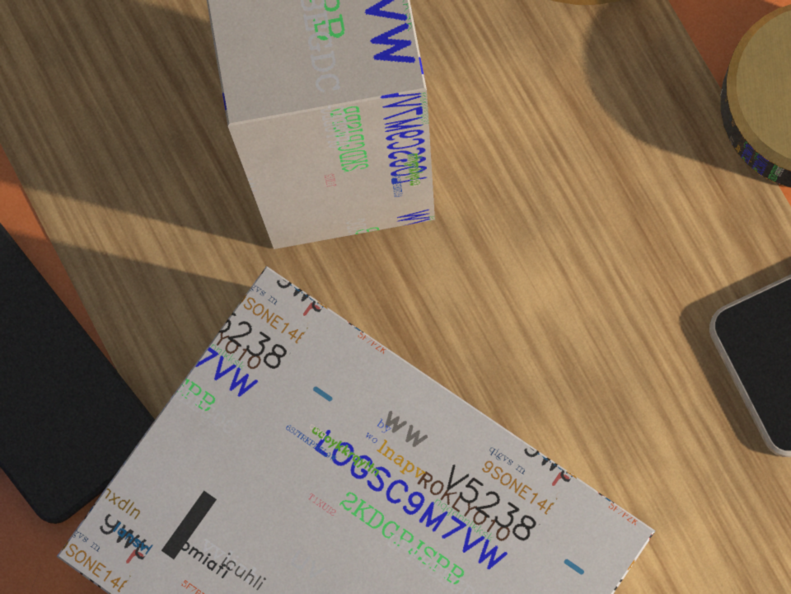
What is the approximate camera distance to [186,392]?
0.983 meters

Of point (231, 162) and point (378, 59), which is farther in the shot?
point (231, 162)

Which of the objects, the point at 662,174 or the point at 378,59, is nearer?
the point at 378,59

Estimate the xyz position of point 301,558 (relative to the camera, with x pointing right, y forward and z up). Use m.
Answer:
(-0.041, 0.966, -0.114)

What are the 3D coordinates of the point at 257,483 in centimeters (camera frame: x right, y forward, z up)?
(-6.1, 97.3, -8.2)

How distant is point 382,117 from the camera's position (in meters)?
0.879

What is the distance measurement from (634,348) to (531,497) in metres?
0.109

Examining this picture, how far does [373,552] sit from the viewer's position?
96.5 cm

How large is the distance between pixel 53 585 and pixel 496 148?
293 millimetres

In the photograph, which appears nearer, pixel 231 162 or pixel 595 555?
pixel 595 555

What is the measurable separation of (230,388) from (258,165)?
0.389 ft

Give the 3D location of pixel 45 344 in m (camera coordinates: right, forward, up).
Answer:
(-0.164, 1.041, -0.022)

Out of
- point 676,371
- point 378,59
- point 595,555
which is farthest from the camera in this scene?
point 676,371

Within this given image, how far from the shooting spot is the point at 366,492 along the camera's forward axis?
0.971 metres

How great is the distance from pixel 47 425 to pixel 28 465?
21mm

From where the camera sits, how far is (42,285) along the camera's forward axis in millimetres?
1047

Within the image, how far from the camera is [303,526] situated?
3.177 ft

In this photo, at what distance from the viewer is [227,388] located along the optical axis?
982mm

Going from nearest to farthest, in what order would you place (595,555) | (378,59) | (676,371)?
(378,59)
(595,555)
(676,371)

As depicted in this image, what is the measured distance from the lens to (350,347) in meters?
0.984

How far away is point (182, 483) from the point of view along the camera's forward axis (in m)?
0.974

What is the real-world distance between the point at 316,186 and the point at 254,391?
0.318 feet

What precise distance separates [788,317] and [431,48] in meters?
0.215
